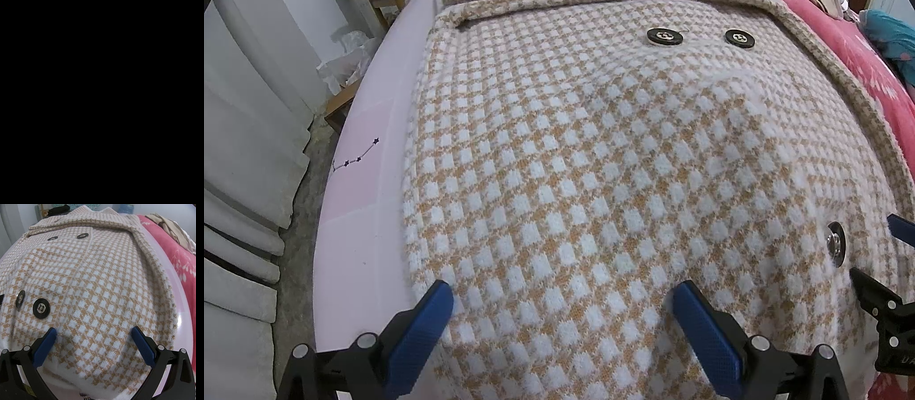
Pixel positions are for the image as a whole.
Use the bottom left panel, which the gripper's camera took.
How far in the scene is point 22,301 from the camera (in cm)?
8.7

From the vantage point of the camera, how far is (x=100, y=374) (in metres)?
0.074

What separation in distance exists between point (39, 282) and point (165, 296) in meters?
0.171

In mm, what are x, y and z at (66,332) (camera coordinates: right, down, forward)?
(-31, 31, 85)

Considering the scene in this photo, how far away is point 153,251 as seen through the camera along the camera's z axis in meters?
0.129

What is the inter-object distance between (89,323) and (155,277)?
120 millimetres

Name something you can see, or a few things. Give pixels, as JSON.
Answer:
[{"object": "red floral blanket", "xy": [190, 267]}]

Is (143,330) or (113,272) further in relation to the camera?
(113,272)

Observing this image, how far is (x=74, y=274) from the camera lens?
112mm

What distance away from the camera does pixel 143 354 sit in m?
0.067

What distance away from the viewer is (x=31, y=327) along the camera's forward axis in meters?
0.082

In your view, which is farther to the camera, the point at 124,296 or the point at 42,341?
the point at 124,296

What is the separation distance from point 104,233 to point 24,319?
0.236 metres

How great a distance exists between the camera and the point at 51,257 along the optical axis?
0.119m

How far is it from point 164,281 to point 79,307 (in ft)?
0.396

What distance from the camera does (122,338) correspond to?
8.8 cm

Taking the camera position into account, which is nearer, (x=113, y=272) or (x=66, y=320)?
(x=66, y=320)

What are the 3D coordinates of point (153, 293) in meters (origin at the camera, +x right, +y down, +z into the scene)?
(0.078, -0.013, 0.112)
